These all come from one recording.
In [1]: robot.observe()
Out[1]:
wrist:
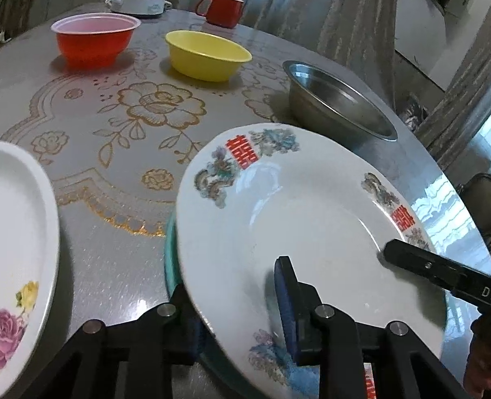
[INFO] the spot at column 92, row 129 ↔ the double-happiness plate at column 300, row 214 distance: 17 centimetres
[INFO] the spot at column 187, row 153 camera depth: 19 centimetres
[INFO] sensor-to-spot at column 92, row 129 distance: 17 centimetres
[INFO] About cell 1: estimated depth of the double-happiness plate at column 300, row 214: 17 centimetres
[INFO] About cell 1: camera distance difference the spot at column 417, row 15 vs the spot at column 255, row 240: 132 centimetres
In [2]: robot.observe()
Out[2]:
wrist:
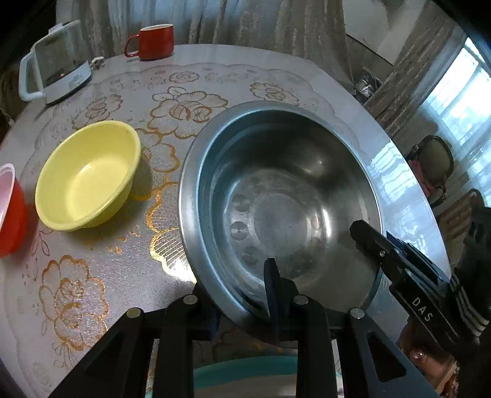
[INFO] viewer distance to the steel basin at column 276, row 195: 17 centimetres
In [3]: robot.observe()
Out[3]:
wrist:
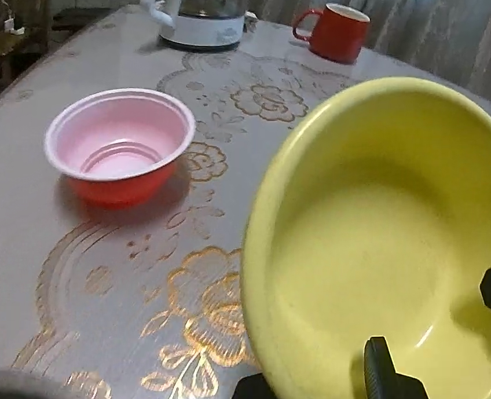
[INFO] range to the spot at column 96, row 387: 17 centimetres
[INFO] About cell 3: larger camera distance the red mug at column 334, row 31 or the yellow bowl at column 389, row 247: the red mug
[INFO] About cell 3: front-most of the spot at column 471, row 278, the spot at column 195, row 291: the spot at column 471, row 278
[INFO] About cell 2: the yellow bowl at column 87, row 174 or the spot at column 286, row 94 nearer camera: the yellow bowl at column 87, row 174
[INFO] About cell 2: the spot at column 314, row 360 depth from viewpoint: 4 centimetres
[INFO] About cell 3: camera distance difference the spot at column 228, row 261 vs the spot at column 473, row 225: 13 centimetres
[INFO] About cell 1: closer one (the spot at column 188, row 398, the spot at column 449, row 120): the spot at column 188, row 398
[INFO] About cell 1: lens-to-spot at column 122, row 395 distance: 8 centimetres
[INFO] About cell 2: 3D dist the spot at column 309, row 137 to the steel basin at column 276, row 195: 6 centimetres
